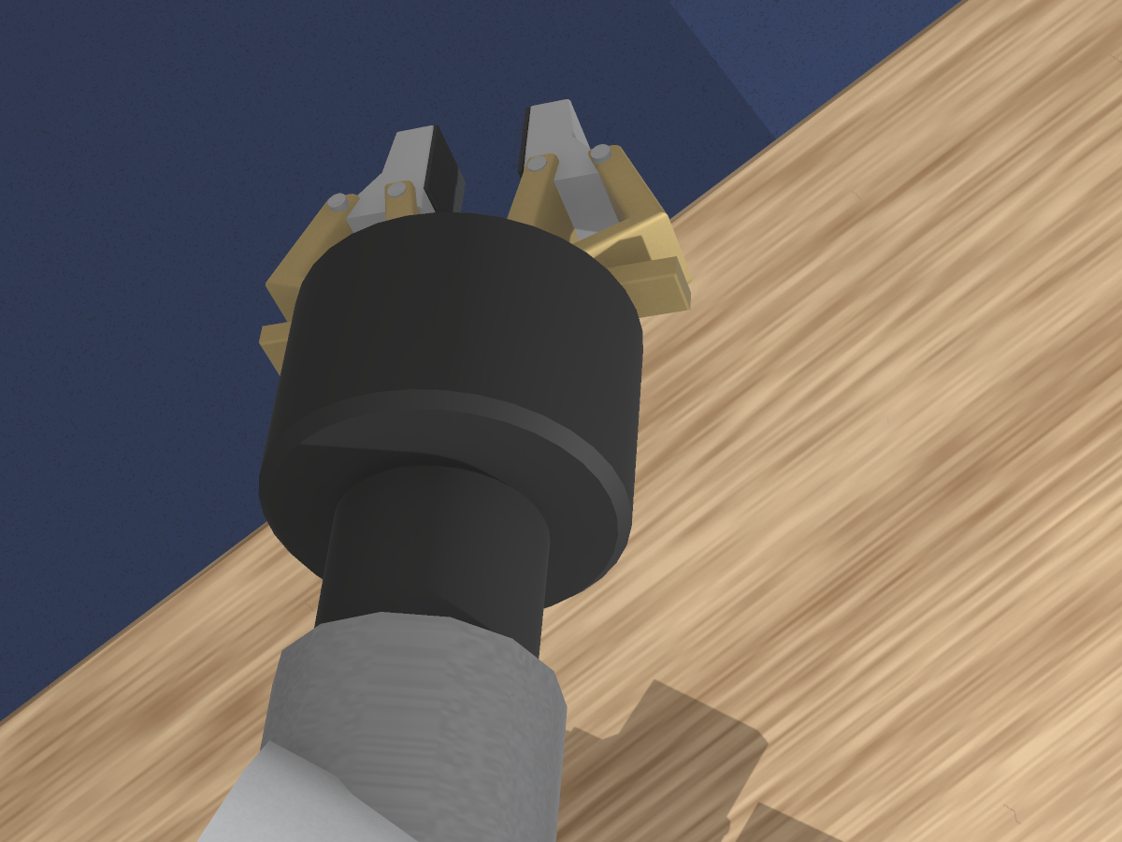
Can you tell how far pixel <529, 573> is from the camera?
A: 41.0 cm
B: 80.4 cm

A

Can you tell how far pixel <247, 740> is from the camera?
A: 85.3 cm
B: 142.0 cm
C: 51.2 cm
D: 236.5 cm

A

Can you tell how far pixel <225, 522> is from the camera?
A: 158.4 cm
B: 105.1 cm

A

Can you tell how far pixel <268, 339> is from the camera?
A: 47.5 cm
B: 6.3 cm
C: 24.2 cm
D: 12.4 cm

A

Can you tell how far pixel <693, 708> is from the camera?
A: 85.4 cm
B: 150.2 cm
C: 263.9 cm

A

